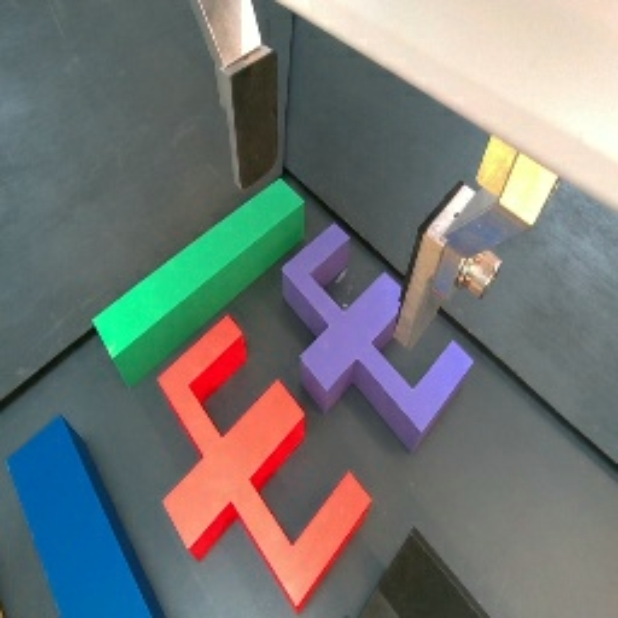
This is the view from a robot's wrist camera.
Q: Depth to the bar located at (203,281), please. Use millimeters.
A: The camera is 319 millimeters from the bar located at (203,281).
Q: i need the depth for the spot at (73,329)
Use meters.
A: 0.321 meters, roughly.
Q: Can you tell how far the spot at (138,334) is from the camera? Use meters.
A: It's 0.294 meters away.
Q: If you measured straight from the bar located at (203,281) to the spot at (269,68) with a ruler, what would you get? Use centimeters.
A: I get 19.5 centimeters.
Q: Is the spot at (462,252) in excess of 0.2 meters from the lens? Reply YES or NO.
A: NO
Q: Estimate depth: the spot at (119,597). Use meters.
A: The depth is 0.212 meters.
